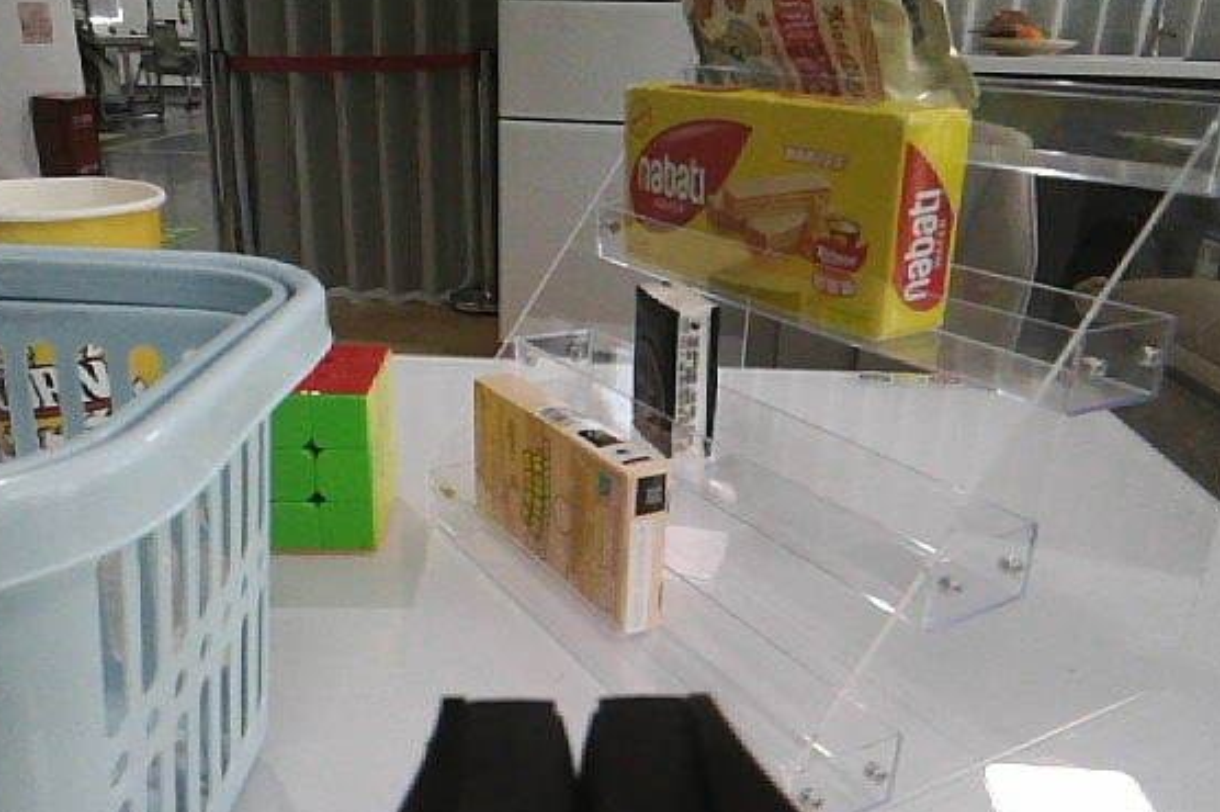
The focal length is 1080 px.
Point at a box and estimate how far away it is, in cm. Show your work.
Position in the image: (795, 203)
Endpoints: (780, 307), (800, 95)
Size in pixels = sqrt((800 - 780)^2 + (307 - 95)^2) = 213 px
Real size ≈ 9.1 cm
Distance = focal length * real size / size in pixels = 1080 * 9.1 / 213 = 46.1 cm
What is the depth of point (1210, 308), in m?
0.394
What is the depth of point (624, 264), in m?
0.605
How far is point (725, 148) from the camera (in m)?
0.514
